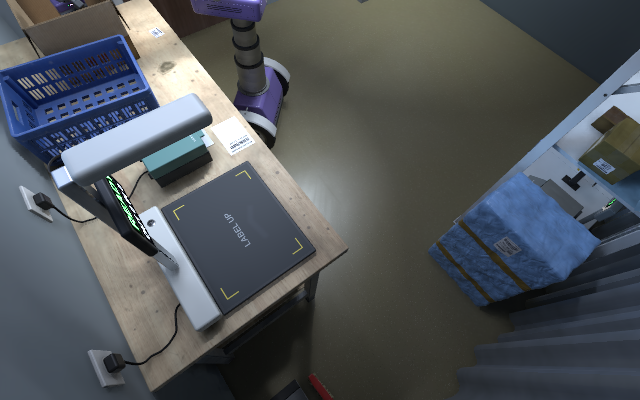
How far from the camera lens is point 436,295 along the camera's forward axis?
1.871 m

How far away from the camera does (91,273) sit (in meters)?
0.940

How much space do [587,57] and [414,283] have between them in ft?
8.019

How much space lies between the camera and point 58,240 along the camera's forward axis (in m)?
0.873

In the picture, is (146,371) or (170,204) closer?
(146,371)

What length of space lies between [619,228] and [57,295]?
2.588 metres

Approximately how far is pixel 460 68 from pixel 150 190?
258.5 centimetres

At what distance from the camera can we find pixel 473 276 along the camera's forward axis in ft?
5.597

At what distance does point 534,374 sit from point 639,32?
8.746 feet

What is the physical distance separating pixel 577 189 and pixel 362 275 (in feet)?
4.668

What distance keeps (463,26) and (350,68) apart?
1195 millimetres

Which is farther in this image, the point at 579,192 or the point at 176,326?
the point at 579,192

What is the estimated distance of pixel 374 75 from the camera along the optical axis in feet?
8.604

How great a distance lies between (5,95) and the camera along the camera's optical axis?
1019 mm

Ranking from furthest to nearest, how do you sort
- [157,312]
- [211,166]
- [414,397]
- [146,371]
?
[414,397] > [211,166] > [157,312] > [146,371]

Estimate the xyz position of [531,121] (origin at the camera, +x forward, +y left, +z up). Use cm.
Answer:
(249.1, -159.9, 59.3)

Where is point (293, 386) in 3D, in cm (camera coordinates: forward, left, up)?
(163.0, 13.1, -92.3)

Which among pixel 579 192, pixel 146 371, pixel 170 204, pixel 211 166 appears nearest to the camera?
pixel 146 371

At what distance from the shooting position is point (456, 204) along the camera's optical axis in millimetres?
2139

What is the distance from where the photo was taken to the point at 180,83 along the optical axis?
4.241ft

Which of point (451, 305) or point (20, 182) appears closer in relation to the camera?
point (20, 182)

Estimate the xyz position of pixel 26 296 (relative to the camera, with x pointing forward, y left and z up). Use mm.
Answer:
(614, 547, -180)

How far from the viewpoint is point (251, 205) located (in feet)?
3.473
